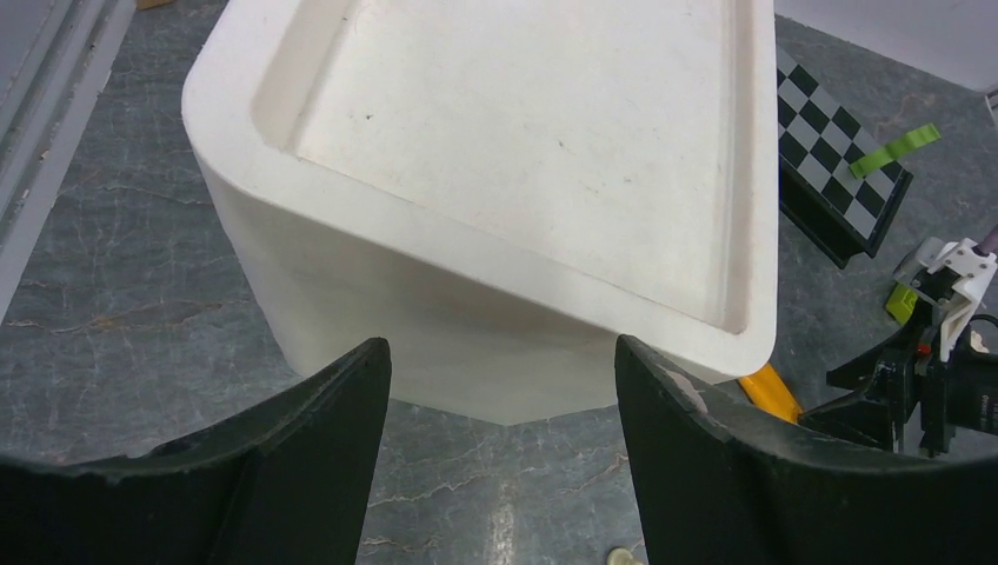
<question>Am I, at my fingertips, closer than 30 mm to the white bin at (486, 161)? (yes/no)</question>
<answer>No.</answer>
